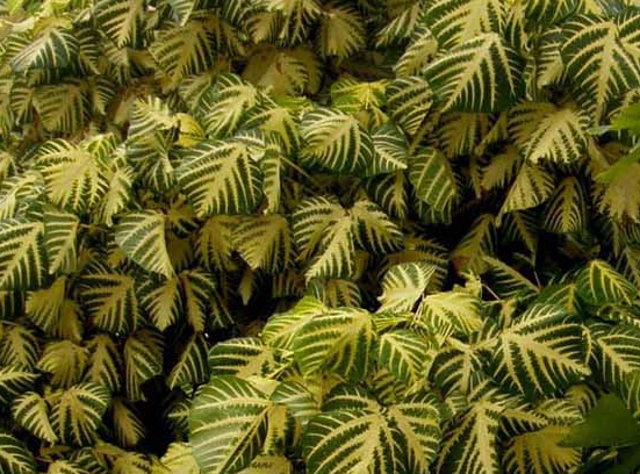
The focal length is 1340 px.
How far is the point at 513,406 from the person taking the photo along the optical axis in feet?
6.89

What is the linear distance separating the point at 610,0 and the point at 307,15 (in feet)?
2.32

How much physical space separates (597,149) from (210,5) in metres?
0.96

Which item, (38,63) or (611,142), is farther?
(38,63)

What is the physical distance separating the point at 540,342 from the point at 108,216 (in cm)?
97

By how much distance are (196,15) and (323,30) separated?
0.28 meters

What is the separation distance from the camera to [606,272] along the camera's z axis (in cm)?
237

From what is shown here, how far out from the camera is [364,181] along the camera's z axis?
2702mm

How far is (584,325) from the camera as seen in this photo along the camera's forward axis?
88.2 inches

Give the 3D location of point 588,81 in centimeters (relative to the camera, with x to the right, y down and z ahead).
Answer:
(48, -28, 241)

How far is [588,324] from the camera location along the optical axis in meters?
2.26

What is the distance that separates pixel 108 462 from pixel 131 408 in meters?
0.20

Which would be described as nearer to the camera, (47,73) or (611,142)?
(611,142)

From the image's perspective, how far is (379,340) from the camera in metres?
2.07

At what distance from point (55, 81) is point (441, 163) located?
44.0 inches

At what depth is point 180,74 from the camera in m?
3.04

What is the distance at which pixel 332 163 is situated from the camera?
8.31 feet

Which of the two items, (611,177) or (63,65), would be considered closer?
(611,177)

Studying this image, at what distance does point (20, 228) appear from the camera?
9.06 ft

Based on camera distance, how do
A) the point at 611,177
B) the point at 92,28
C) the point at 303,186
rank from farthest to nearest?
the point at 92,28 > the point at 303,186 > the point at 611,177

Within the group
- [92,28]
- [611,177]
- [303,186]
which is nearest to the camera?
[611,177]

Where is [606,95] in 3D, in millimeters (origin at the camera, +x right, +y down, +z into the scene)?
(517, -255, 2405)

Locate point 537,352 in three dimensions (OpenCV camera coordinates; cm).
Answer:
(34, 18, 210)
